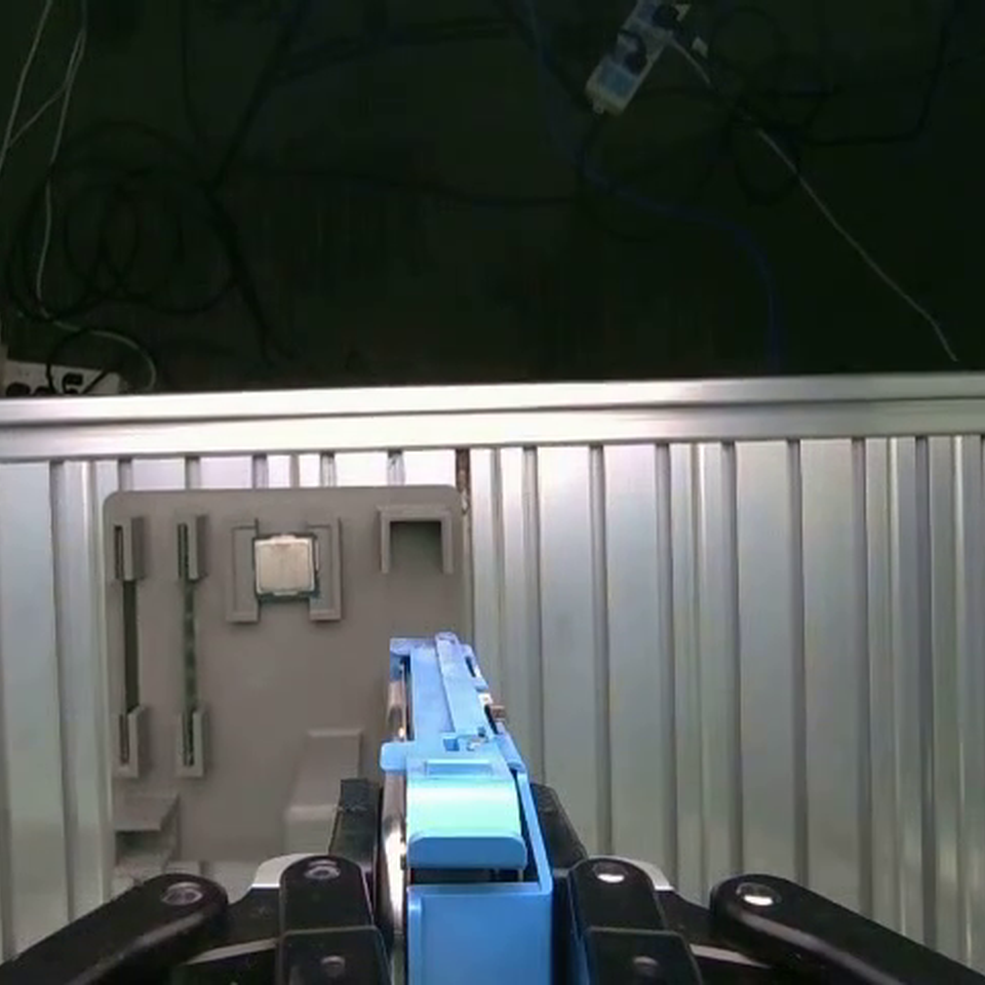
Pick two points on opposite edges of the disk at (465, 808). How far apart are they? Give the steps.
True size: about 2.6 cm
Edges: (382, 808), (536, 808)
Size in pixels = 536 - 382 = 154 px
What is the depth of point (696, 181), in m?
1.312
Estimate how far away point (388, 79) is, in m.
1.297
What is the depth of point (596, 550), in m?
0.483
